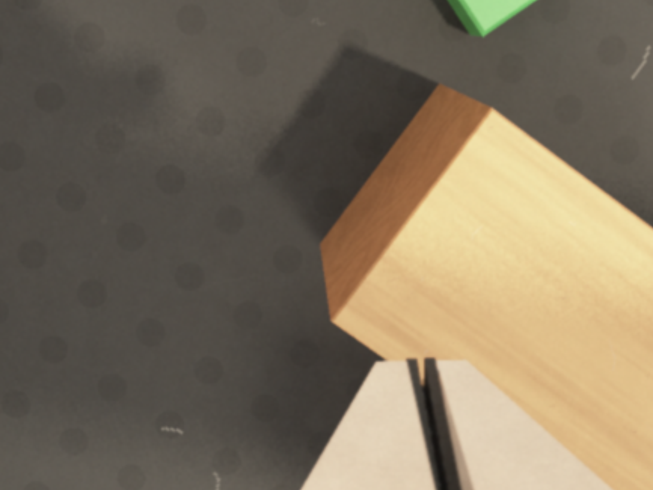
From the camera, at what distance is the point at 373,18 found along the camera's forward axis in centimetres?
29.6

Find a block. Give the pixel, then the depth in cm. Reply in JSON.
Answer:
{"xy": [578, 321], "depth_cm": 23.3}

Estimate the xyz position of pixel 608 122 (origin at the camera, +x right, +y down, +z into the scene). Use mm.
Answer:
(77, -33, 304)

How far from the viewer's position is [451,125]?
248 millimetres

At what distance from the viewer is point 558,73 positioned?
0.301 metres

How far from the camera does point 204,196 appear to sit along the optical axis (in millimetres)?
305

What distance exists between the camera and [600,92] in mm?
302

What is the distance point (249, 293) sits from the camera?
311 mm

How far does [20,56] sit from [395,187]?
0.110m

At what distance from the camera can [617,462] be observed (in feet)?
0.787

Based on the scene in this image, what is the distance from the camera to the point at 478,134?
225mm

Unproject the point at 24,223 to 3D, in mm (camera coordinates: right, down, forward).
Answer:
(-82, -6, 304)
